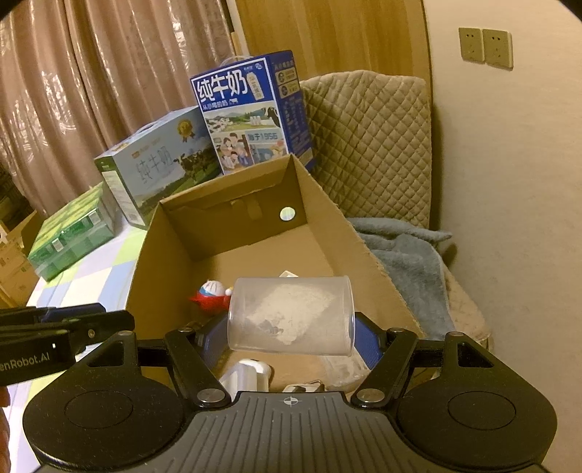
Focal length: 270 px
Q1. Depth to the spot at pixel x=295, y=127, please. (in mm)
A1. 523 millimetres, roughly.

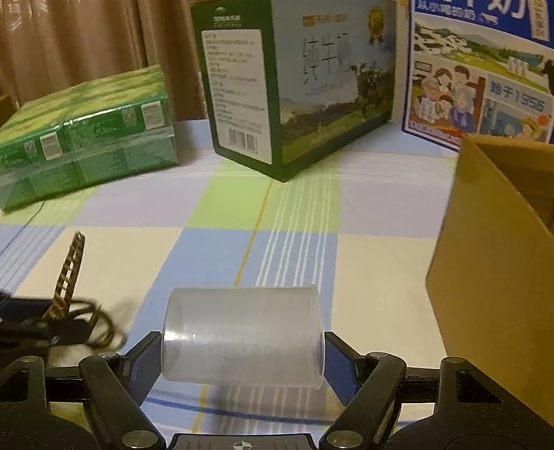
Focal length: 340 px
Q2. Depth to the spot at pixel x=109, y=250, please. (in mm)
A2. 310 millimetres, roughly.

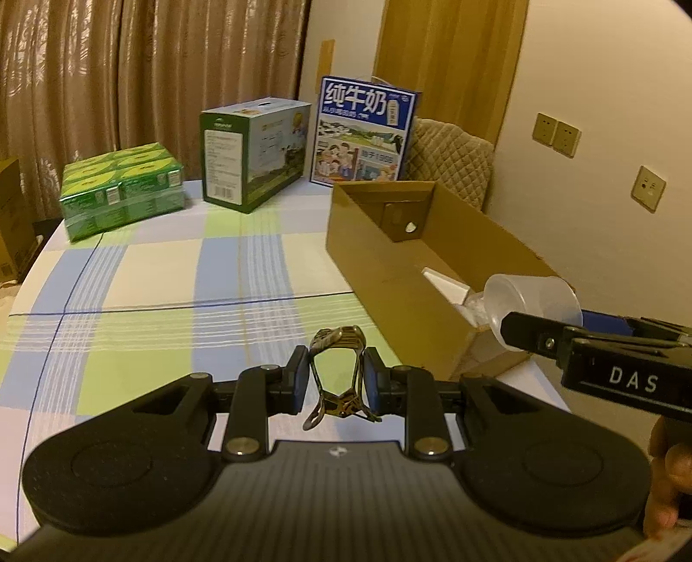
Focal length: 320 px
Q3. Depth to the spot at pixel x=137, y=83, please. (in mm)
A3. 1049 millimetres, roughly.

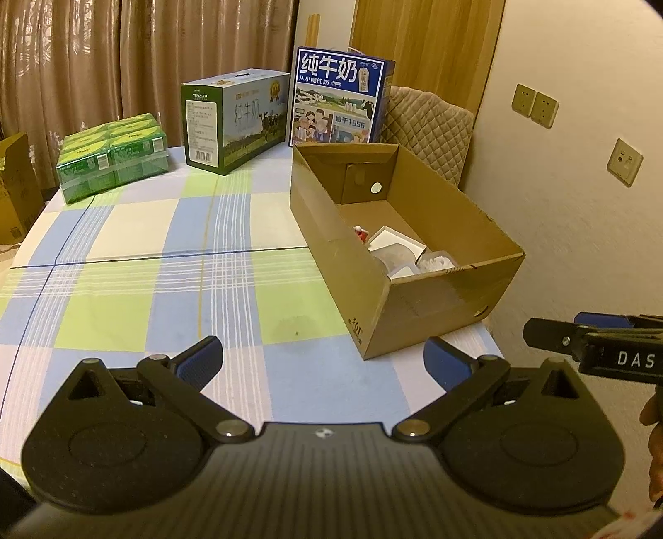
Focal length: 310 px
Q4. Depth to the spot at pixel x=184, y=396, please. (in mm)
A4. 69 millimetres, roughly.

